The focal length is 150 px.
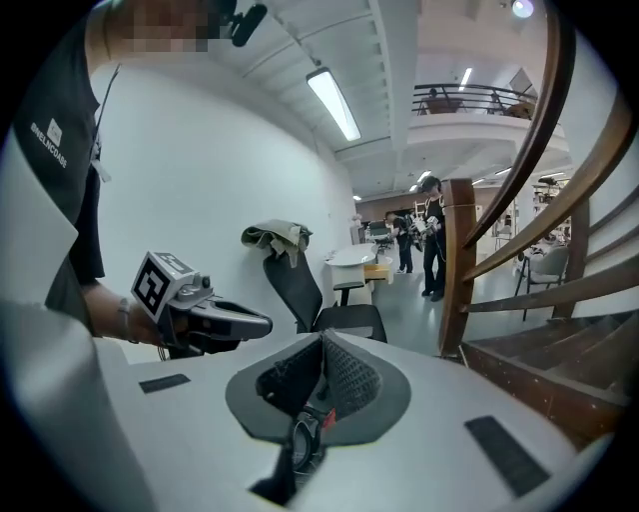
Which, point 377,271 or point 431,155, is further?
point 431,155

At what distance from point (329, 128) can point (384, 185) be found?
3454 millimetres

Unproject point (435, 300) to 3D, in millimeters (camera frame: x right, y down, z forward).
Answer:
(1545, 648, 1734)

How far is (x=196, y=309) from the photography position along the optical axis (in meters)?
0.151

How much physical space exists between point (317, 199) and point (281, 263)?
1.279 metres

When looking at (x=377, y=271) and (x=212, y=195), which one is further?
(x=377, y=271)

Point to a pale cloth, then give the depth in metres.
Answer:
(278, 235), 0.754 metres

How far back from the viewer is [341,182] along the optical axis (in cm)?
300.8

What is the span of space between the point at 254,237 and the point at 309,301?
548mm

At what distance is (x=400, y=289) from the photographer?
7.616ft

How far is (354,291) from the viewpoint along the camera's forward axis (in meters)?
1.569

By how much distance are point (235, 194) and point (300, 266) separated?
65.2 cm

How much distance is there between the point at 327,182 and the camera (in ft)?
7.502

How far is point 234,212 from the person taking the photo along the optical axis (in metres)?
0.842

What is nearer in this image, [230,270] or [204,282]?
[204,282]

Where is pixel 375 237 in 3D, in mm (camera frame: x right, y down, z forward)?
(1838, -547, 5059)

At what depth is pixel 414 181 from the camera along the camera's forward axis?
4.547m

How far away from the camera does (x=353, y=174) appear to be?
3.998 meters
